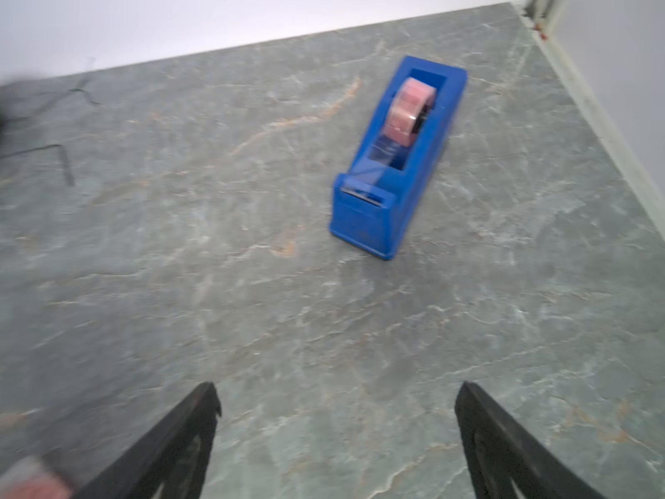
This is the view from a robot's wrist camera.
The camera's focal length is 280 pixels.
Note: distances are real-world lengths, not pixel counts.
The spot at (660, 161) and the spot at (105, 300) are 0.518 m apart.
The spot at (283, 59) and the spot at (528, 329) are 0.391 m apart.
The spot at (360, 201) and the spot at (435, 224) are 0.086 m apart.
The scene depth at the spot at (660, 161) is 0.254 m.
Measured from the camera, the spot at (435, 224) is 0.243 m away.
